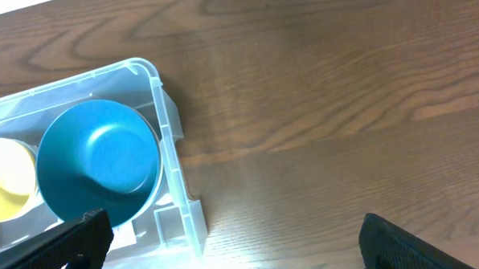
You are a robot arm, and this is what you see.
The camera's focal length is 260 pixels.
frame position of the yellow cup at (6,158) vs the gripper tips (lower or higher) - higher
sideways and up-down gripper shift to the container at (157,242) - left 118 mm, then down 253 mm
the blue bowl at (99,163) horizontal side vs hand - left
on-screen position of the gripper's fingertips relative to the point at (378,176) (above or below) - below
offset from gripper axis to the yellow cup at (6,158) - left 335 mm, then down 116 mm
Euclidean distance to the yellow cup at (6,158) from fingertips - 439 mm
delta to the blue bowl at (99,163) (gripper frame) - left 203 mm, then down 129 mm, then forward 270 mm
